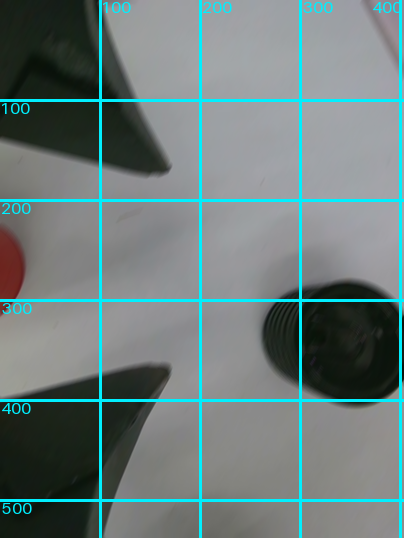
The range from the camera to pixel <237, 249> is 341 mm.
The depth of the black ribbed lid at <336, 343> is 260 mm.
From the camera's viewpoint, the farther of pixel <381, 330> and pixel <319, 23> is pixel <319, 23>.
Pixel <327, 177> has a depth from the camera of 373 mm.
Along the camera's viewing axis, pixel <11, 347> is 291 mm out.
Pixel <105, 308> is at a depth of 309 mm.
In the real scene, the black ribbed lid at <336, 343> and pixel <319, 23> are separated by 409 mm, point to point.
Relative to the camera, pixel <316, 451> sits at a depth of 310 mm.
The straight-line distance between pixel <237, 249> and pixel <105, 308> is 144 mm.
